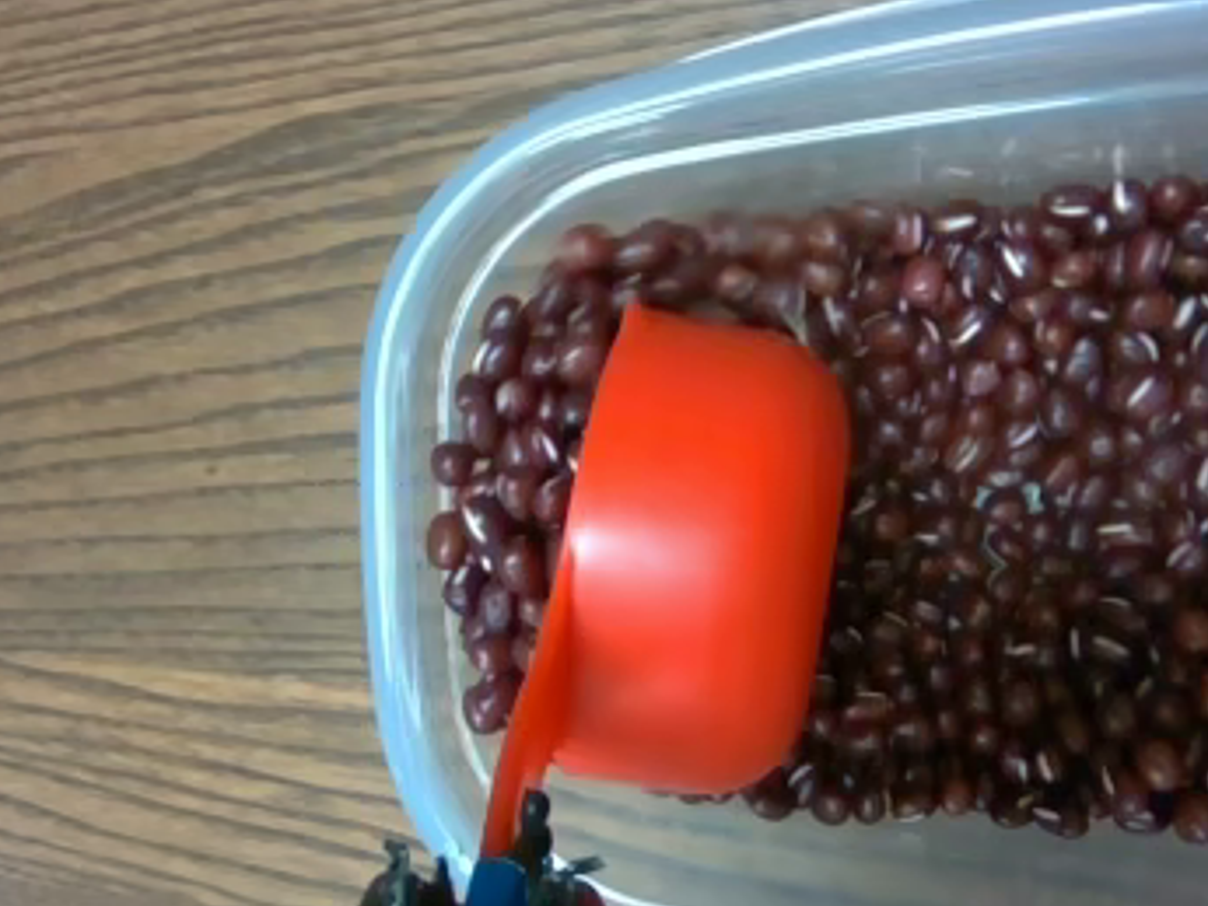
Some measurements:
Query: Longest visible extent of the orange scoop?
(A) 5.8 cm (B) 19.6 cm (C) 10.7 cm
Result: (A) 5.8 cm
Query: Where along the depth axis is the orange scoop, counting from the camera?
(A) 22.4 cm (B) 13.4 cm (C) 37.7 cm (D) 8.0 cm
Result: (B) 13.4 cm
